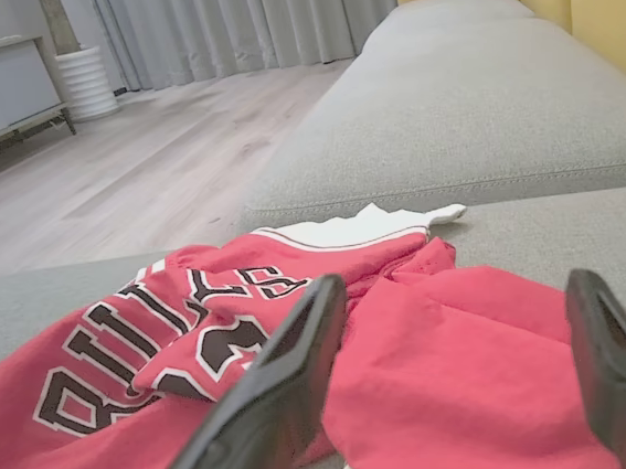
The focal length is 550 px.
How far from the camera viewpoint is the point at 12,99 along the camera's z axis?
2.743 meters

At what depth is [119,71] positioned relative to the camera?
13.190 ft

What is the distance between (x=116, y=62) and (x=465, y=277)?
4147 mm

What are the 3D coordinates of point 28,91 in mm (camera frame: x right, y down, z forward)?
(-1260, -650, 2832)

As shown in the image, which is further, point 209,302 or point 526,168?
point 526,168

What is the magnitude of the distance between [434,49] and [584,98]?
0.503 metres

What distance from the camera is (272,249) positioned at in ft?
1.267

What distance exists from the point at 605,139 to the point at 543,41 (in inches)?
22.30

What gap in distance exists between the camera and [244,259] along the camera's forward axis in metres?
0.376

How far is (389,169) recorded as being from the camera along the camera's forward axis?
0.608 meters

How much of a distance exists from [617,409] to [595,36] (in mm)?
1241

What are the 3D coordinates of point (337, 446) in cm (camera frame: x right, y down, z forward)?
(0.9, 7.6, 19.6)

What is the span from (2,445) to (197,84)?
12.472ft

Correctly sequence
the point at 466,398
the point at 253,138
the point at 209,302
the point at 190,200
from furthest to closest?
1. the point at 253,138
2. the point at 190,200
3. the point at 209,302
4. the point at 466,398

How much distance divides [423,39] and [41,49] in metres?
2.313

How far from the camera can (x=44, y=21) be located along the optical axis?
343.0 cm

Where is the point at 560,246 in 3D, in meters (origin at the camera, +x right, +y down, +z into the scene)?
(0.152, 0.007, 0.317)

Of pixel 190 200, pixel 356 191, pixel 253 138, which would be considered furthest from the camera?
pixel 253 138

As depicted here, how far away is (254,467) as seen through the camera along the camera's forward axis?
7.0cm

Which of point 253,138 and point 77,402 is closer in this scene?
point 77,402

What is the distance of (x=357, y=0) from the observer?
3.443 metres

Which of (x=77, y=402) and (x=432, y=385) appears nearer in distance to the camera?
(x=432, y=385)

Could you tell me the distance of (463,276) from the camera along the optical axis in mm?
242
